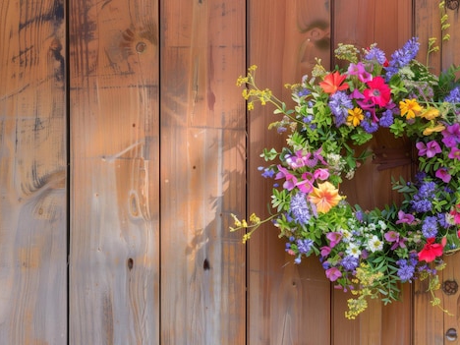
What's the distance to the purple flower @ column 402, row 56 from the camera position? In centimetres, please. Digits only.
104.5
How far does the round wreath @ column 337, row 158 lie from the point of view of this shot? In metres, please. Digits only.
1.041
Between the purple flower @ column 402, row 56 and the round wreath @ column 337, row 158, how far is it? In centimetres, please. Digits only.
17.6
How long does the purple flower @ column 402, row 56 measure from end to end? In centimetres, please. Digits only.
7.3
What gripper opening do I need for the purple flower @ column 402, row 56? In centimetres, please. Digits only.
2.6
